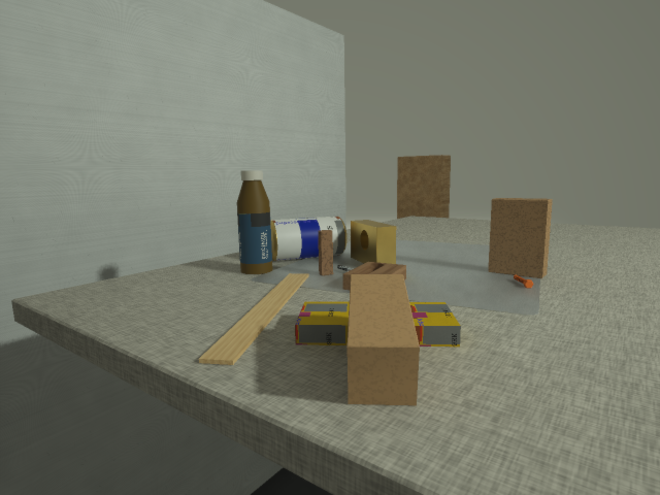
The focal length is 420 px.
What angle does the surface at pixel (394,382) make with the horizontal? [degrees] 79 deg
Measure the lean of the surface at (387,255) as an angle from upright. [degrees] 0 deg
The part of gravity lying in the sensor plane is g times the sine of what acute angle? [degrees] 80 deg
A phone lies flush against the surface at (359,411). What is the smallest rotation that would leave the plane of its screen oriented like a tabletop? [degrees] 0 deg
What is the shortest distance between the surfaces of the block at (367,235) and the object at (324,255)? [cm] 7 cm
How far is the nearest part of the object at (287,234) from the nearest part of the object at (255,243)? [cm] 2 cm
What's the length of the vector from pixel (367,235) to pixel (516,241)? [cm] 21 cm
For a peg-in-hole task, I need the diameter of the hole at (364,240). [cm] 3 cm
